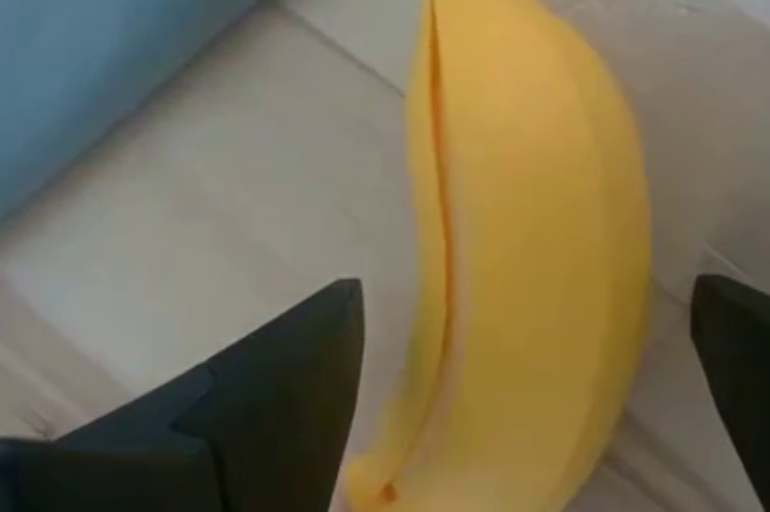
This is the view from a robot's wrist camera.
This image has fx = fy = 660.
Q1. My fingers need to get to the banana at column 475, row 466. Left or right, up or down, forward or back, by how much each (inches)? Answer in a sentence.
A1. The gripper-frame move from the fingertips to the banana is 0.4 inches left, 0.5 inches down and 0.9 inches back.

